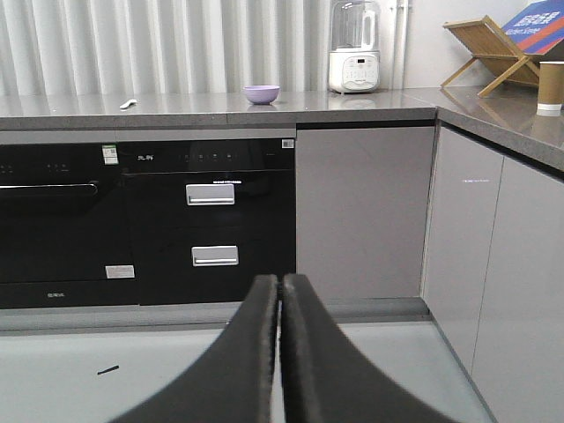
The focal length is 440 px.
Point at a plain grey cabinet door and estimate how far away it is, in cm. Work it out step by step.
Position in the image: (361, 212)
Opposite edges: (297, 215), (426, 213)
Span in the image = sqrt((426 - 297)^2 + (215 - 213)^2) = 129 px
Real span ≈ 44.7 cm
Depth = focal length * real span / span in the image = 440 * 44.7 / 129 = 152.5 cm
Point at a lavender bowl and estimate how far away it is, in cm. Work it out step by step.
Position in the image: (262, 93)
Opposite edges: (246, 95), (278, 95)
Span in the image = 278 - 246 = 32 px
Real span ≈ 11.1 cm
Depth = focal length * real span / span in the image = 440 * 11.1 / 32 = 152.6 cm
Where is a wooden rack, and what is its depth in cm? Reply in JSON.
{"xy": [489, 53], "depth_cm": 171.6}
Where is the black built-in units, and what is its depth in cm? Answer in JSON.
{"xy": [151, 221], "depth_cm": 151.9}
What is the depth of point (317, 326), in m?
0.088
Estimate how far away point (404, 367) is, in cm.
143.5
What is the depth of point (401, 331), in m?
1.614
